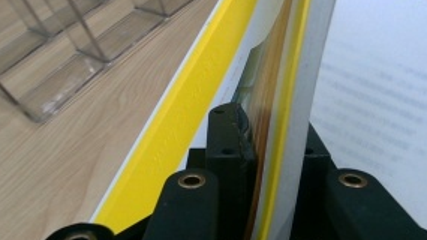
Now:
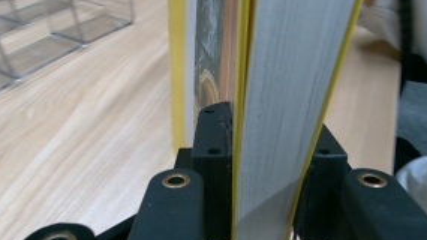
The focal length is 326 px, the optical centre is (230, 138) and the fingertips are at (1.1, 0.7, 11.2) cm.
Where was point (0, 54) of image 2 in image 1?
[90, 37]
